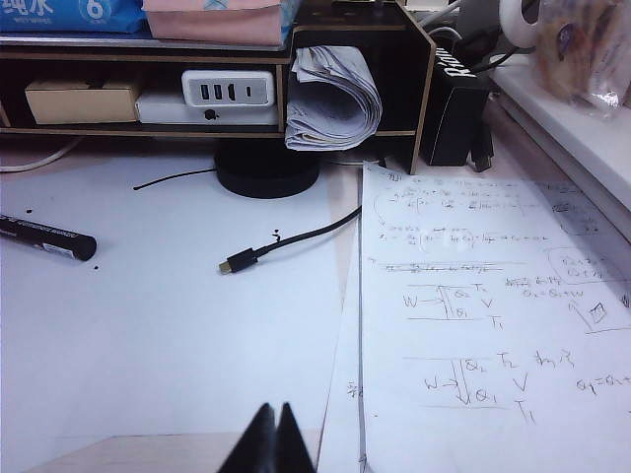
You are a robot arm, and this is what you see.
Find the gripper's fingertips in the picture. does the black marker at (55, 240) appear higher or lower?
The black marker at (55, 240) is higher in the picture.
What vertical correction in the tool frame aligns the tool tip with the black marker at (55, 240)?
You'd move 8.7 cm down.
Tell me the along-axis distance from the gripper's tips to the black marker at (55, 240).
Estimated 20.1 cm.
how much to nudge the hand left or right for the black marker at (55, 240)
It comes to 18.1 cm left.
